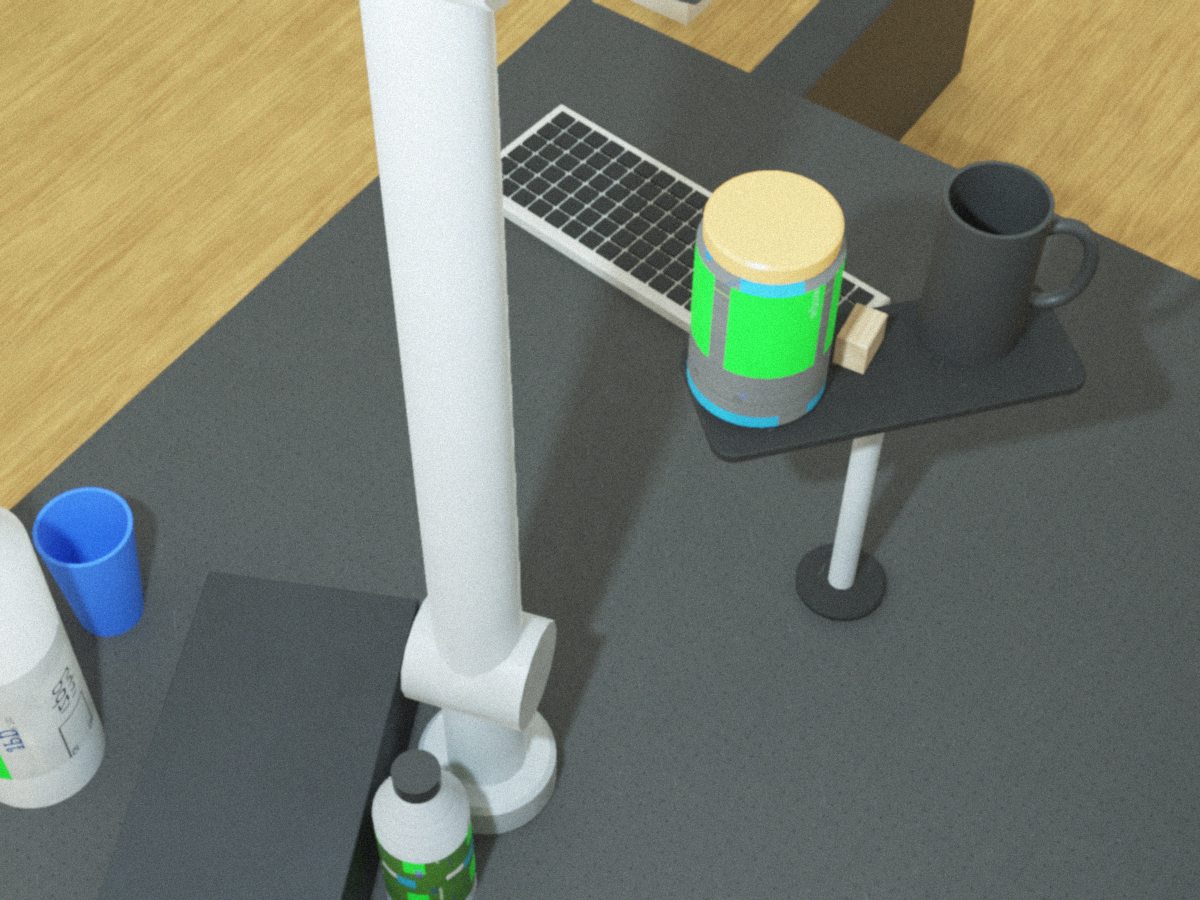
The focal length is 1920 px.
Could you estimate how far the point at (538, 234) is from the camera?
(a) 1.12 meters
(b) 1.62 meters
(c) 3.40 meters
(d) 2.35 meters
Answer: (b) 1.62 meters
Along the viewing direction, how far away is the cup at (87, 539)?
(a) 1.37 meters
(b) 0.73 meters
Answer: (a) 1.37 meters
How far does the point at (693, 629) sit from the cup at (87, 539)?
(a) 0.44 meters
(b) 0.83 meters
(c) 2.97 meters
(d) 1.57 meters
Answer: (a) 0.44 meters
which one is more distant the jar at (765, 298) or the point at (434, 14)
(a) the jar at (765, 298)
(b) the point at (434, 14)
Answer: (a) the jar at (765, 298)
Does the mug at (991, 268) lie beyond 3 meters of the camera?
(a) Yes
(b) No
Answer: (b) No
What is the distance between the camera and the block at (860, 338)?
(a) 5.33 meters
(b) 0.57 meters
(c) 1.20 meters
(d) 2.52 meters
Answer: (c) 1.20 meters
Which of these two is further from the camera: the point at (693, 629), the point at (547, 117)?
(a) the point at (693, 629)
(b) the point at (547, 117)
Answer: (b) the point at (547, 117)
